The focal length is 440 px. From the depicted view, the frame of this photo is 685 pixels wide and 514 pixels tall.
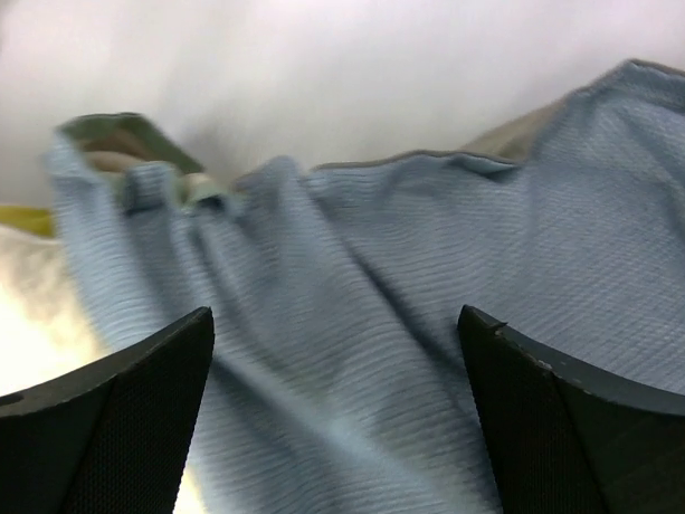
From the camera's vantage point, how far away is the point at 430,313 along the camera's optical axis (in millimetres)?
161

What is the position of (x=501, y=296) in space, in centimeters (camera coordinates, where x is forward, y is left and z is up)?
(16.5, -6.0, -1.5)

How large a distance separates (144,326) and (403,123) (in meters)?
0.170

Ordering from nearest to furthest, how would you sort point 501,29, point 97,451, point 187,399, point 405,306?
point 97,451 < point 187,399 < point 405,306 < point 501,29

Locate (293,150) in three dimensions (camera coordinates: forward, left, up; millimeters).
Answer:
(257, 29, 63)

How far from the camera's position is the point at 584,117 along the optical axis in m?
0.193

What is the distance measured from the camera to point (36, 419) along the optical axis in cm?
6.5

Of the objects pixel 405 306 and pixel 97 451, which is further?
pixel 405 306

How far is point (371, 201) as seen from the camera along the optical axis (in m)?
0.178

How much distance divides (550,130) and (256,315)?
15.0cm

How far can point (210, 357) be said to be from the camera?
0.485 feet

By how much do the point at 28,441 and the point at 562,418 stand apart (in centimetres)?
9.0

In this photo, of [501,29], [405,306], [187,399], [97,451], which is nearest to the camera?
[97,451]

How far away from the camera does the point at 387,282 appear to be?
164mm

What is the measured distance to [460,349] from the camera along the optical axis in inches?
6.28

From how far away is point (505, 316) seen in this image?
16.4 centimetres

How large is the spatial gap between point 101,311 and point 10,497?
0.106 m

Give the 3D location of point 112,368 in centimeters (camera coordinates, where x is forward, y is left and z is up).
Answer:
(9.5, 5.1, -2.5)

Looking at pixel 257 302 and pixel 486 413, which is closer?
pixel 486 413

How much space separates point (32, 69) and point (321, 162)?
0.674 ft

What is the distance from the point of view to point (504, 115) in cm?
23.4

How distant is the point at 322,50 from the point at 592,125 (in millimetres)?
148

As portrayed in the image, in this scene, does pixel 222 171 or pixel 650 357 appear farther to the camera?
pixel 222 171
